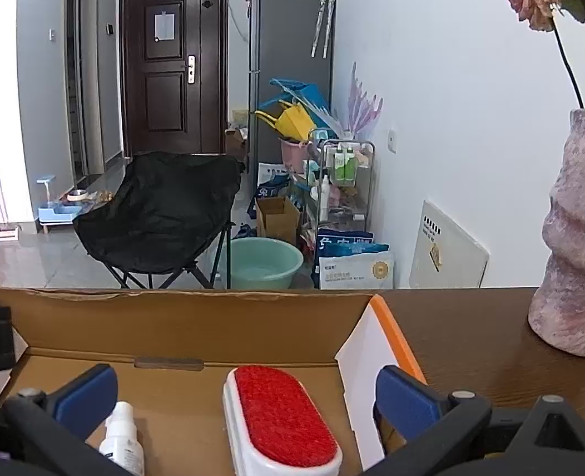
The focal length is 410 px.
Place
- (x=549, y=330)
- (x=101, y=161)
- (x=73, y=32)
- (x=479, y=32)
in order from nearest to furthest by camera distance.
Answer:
1. (x=549, y=330)
2. (x=479, y=32)
3. (x=73, y=32)
4. (x=101, y=161)

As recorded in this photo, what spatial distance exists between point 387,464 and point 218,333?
26.3 cm

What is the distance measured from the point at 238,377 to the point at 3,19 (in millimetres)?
2683

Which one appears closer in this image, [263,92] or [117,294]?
[117,294]

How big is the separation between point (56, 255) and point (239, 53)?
2949 mm

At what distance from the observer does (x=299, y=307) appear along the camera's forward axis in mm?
310

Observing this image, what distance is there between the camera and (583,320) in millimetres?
342

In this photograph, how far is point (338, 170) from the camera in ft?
5.753

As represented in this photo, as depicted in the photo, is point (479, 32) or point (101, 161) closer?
point (479, 32)

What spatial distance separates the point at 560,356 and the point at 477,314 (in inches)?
4.29

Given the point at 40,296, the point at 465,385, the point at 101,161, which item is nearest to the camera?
the point at 40,296

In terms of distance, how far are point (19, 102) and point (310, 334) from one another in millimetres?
2560

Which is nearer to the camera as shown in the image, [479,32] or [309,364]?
[309,364]

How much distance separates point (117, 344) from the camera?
12.17 inches

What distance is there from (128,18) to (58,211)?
2587 millimetres

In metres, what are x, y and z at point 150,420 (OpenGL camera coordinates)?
(-0.099, -0.130, -0.262)

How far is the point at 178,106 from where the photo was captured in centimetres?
421.5

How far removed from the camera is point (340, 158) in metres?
1.734

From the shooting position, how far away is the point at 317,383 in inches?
12.38

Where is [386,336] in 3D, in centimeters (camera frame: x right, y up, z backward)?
(6.5, -6.6, -27.2)

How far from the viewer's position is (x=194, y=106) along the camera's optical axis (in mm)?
4241

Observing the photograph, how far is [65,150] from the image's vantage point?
9.403 ft

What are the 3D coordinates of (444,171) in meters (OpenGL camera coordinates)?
(0.485, 0.214, -1.245)
